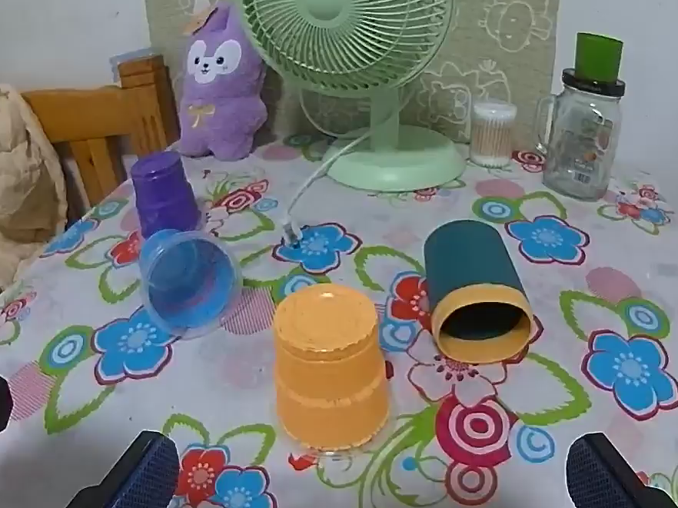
> Someone says the purple cup located at (x=167, y=204) is nearer to the camera than the orange cup located at (x=330, y=381). Are they right?
no
> Taking image rows numbered from the top, is the row of the purple cup located at (x=167, y=204) minus the row of the orange cup located at (x=330, y=381) positive or negative?
negative
> If a scanner read this picture from top to bottom, which of the orange cup located at (x=330, y=381) or the purple cup located at (x=167, y=204) would get scanned first?
the purple cup
> Someone behind the camera is looking at the purple cup located at (x=167, y=204). Which way should they turn their head to see the orange cup located at (x=330, y=381), right or left?
right
> If the photo were rotated 90 degrees counterclockwise, would the purple cup located at (x=167, y=204) appear above or below the orange cup located at (x=330, y=381)?
below
